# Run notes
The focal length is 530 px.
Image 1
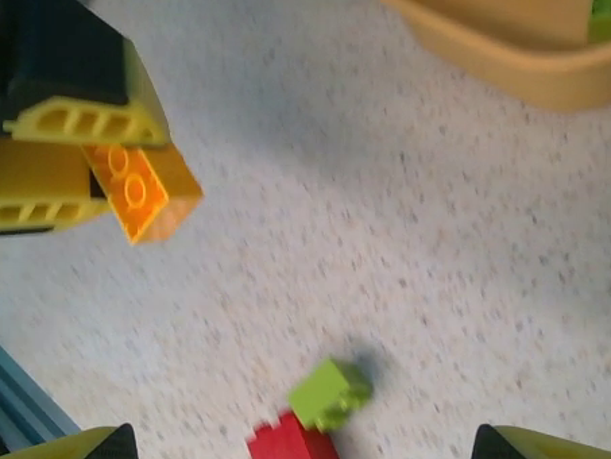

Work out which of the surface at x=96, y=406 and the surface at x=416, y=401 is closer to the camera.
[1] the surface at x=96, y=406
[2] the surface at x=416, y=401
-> 2
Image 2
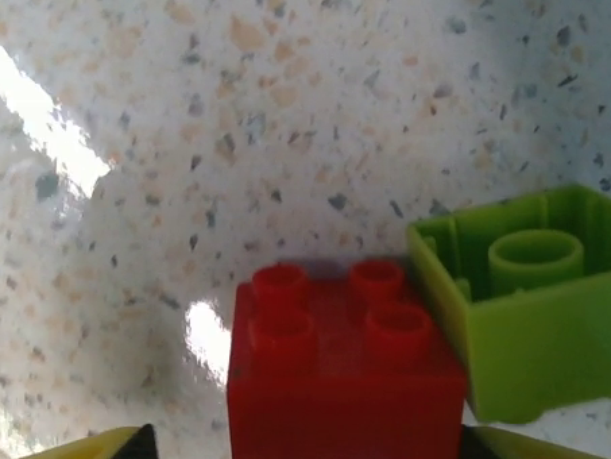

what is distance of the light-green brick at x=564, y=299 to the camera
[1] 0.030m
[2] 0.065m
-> 2
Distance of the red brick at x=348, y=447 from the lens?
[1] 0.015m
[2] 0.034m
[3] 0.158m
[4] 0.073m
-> 4
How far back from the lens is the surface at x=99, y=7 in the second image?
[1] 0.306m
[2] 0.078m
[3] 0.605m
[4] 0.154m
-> 2
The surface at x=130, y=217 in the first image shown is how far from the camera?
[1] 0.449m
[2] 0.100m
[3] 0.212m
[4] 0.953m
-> 3
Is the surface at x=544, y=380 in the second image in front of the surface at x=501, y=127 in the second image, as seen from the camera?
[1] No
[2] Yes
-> 2
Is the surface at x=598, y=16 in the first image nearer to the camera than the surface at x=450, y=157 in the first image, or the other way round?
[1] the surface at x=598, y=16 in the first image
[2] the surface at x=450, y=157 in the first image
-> 1
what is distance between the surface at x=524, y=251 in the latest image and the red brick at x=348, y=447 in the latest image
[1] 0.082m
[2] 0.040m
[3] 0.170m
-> 2
